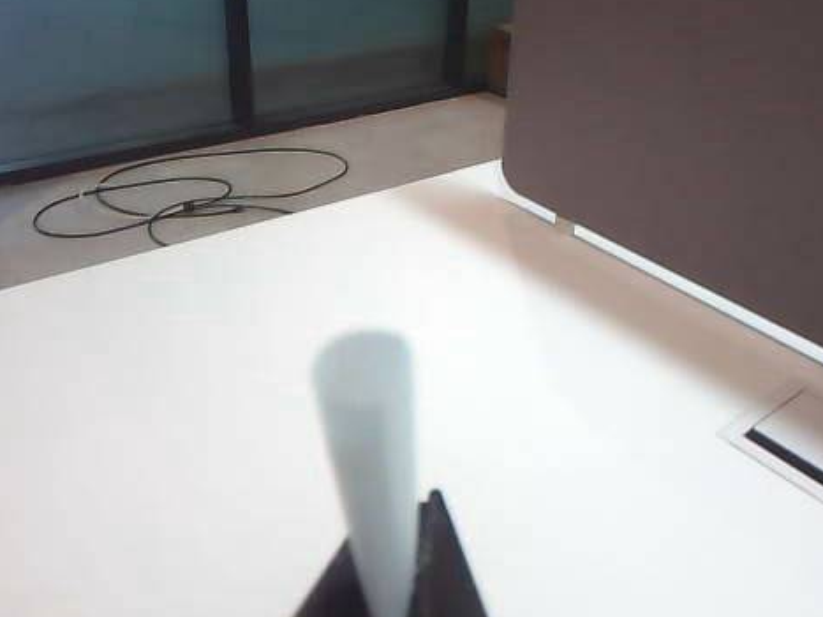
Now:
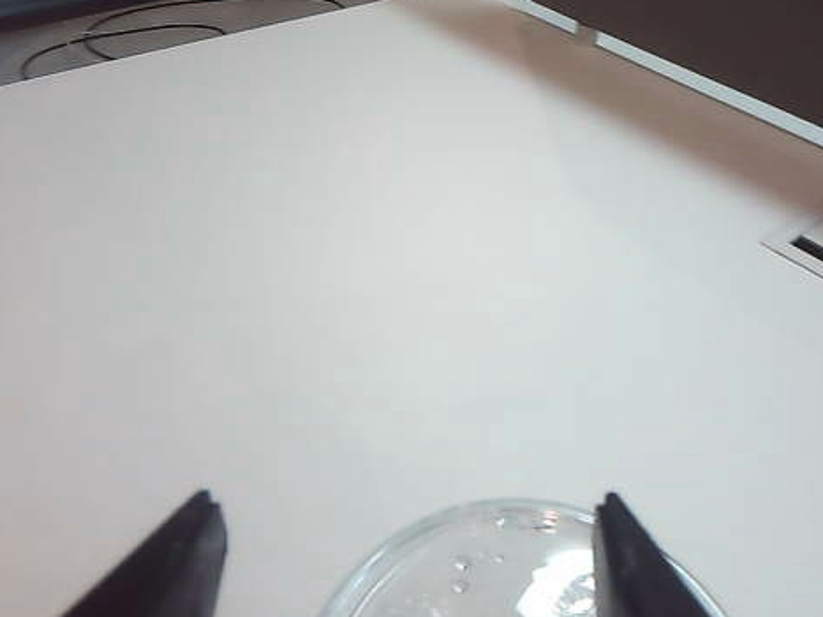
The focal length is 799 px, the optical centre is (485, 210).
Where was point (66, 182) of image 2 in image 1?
[97, 378]
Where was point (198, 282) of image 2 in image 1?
[214, 479]
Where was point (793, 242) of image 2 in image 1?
[746, 434]
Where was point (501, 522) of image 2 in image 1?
out of view
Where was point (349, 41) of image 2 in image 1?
[353, 232]
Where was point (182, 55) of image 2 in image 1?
[203, 248]
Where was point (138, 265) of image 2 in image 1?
[161, 461]
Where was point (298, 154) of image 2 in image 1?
[306, 347]
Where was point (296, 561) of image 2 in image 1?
out of view
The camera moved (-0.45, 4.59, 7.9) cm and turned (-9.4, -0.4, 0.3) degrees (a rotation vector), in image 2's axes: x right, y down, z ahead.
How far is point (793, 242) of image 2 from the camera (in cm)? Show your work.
Match in image 1: (746, 434)
Lens distortion: small
Without the rotation = (746, 434) rotated by (9.4, 0.4, -0.3) degrees = (745, 297)
Disparity in y = 297 − 242 = 55 px
Pixels from centre = 297 − 210 = 87 px
Depth = (focal length × move down − pixels from centre × move ahead) ÷ disparity = (799 × 4.59 − 87 × 7.9) ÷ 55 = (3667.41 − 687.3) ÷ 55 = 2980.11 ÷ 55 = 54.2 cm
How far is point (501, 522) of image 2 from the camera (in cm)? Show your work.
Match in image 1: out of view, so can't triangulate
Depth ≈ 17.7 cm
